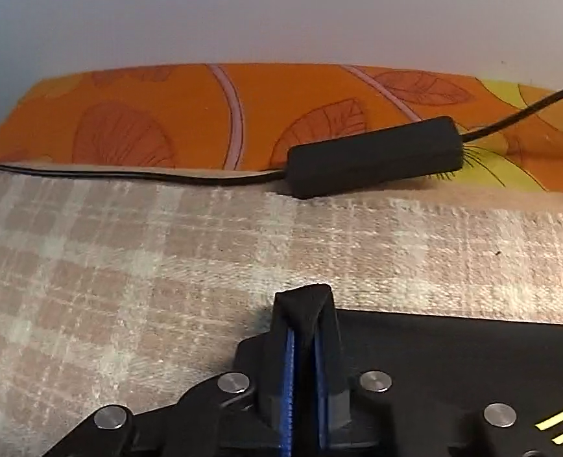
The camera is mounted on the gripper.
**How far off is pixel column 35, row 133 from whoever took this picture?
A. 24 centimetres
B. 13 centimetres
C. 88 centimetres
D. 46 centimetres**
A. 24 centimetres

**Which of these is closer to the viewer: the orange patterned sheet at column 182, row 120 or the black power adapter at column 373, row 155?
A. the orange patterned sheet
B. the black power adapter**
B. the black power adapter

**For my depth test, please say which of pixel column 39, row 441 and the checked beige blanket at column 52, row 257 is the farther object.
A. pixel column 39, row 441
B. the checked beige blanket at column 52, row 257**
B. the checked beige blanket at column 52, row 257

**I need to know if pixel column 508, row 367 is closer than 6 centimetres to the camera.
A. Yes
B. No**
B. No

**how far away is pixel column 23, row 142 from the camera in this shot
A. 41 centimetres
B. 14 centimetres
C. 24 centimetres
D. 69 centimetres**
C. 24 centimetres

